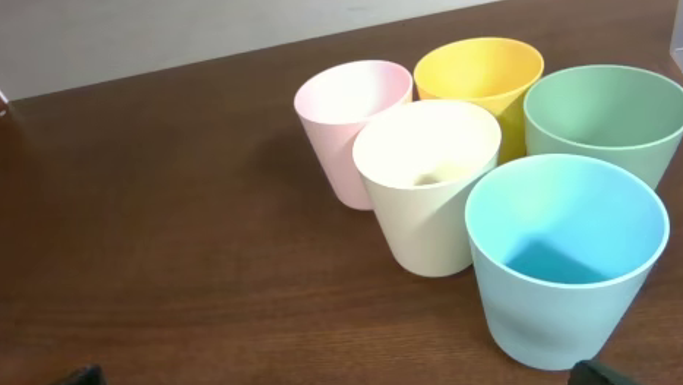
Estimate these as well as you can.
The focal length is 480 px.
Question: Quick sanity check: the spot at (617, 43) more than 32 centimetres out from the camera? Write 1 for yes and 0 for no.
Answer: 1

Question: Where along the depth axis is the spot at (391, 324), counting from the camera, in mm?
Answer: I'd estimate 268 millimetres.

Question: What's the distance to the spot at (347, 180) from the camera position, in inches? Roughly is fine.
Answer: Looks like 13 inches.

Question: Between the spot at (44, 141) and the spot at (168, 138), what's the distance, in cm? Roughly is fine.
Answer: I'd say 18 centimetres.

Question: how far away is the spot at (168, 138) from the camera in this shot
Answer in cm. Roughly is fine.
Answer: Approximately 50 centimetres.

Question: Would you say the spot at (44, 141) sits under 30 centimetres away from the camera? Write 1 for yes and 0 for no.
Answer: 0

